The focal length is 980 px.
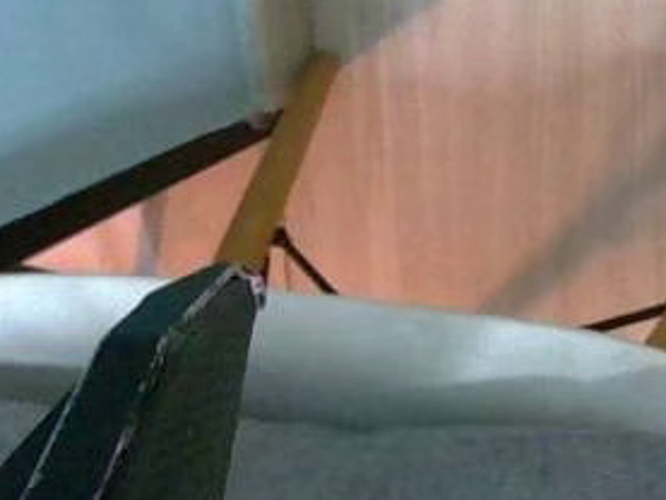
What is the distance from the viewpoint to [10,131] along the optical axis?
22.45 inches

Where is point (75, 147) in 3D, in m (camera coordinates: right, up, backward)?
(-0.151, 0.062, -0.614)

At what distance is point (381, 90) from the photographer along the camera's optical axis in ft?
2.47

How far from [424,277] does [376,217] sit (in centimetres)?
6.2

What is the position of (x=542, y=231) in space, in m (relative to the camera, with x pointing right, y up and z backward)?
(0.156, 0.013, -0.720)

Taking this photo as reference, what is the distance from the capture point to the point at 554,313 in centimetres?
73.7

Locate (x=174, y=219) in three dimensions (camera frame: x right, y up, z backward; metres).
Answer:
(-0.116, 0.023, -0.764)

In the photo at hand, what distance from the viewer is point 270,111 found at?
753mm

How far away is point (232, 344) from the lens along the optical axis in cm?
10.7

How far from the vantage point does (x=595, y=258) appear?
0.70 m

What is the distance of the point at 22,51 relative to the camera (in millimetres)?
566

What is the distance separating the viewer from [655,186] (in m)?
0.66

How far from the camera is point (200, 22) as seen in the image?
2.247 feet

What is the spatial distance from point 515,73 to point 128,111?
0.26 metres

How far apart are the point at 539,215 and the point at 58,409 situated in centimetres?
64.8
